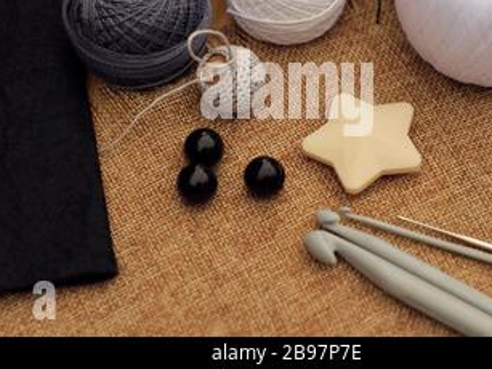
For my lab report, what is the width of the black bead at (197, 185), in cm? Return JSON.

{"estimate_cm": 1.7}

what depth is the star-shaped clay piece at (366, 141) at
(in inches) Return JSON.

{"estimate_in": 25.6}

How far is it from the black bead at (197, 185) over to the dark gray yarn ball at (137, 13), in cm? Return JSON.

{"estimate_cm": 7.4}

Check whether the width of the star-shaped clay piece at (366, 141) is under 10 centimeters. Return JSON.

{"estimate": true}

